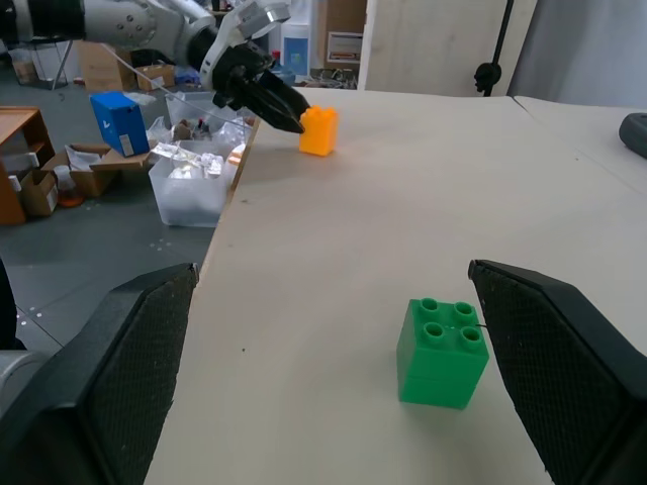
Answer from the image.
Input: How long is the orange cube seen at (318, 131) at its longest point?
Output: About 5.0 cm.
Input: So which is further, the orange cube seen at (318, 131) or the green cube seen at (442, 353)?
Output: The orange cube.
